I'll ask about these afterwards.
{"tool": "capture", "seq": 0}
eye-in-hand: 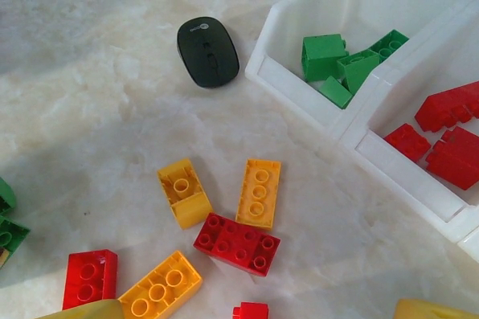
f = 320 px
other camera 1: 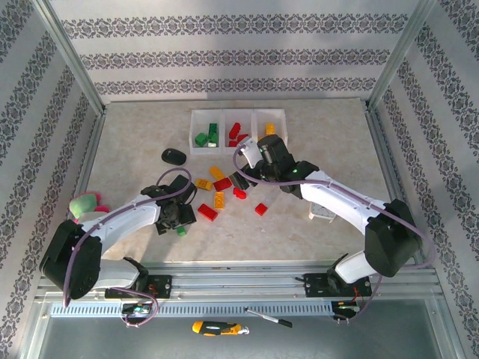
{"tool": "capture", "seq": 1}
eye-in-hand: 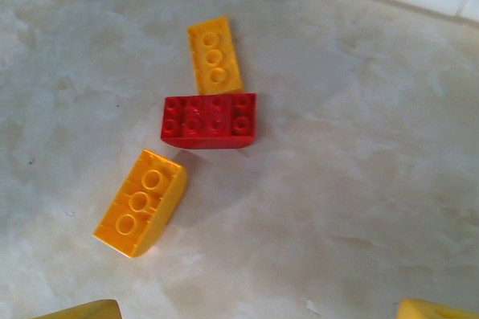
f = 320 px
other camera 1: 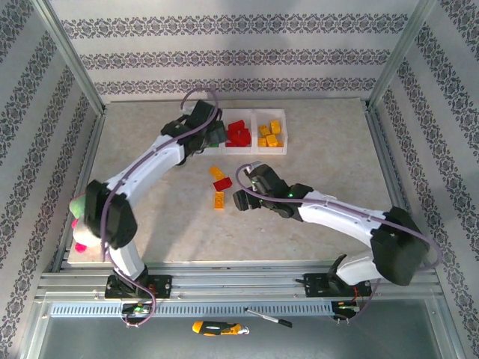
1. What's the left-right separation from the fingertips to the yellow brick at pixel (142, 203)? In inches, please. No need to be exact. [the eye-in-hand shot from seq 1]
Left by 3 in.
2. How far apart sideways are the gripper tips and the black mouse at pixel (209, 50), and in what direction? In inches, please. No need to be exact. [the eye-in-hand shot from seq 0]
Left by 2 in.
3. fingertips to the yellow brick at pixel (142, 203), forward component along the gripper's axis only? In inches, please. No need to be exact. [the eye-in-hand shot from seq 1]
Approximately 4 in.
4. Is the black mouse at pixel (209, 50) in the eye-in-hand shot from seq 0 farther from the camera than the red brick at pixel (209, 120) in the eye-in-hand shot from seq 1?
Yes.
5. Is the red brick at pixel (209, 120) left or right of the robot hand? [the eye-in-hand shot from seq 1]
Left.
